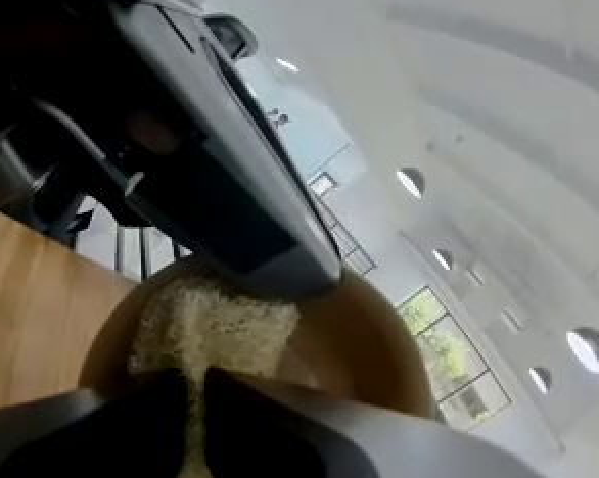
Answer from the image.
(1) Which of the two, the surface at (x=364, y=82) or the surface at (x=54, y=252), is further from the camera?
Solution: the surface at (x=364, y=82)
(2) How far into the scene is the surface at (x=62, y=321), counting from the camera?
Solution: about 0.31m
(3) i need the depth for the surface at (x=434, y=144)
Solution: about 5.92m
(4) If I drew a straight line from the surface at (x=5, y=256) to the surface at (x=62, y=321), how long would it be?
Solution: about 0.12m
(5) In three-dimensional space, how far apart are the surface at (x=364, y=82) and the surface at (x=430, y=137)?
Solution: about 1.63m
